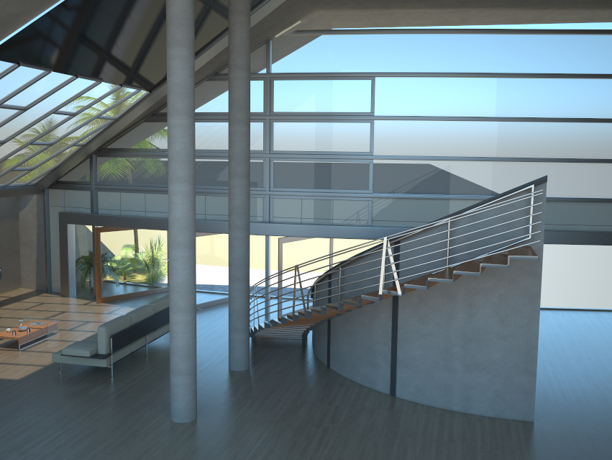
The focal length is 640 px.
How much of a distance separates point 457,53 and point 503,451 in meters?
9.00

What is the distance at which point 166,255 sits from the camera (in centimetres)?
1799

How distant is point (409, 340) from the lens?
33.0 ft

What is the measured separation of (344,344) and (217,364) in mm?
2466

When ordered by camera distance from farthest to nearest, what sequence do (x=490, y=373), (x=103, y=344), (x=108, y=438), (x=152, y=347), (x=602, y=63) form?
(x=602, y=63), (x=152, y=347), (x=103, y=344), (x=490, y=373), (x=108, y=438)

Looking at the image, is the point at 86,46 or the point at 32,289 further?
the point at 32,289

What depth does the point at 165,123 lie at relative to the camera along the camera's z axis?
1588cm

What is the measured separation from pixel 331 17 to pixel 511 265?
8.39 meters

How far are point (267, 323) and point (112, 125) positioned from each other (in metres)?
6.95

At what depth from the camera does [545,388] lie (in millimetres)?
10747

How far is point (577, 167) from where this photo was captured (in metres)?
14.2

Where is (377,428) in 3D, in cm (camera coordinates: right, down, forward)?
(102, 284, 912)

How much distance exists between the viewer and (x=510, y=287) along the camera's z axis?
9.24 metres

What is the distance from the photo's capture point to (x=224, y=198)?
1555 cm

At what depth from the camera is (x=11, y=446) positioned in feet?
28.0

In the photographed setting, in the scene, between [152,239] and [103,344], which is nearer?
[103,344]

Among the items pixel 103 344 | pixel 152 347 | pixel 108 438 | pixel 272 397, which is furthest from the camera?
pixel 152 347

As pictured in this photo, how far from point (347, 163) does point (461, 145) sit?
2616 millimetres

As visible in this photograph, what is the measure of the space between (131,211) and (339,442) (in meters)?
9.81

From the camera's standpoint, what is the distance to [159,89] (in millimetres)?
14184

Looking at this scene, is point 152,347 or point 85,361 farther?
point 152,347

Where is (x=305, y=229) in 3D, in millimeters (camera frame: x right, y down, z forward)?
(-14, -17, 14820)

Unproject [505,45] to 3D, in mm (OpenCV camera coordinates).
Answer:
(4439, -4103, 14052)
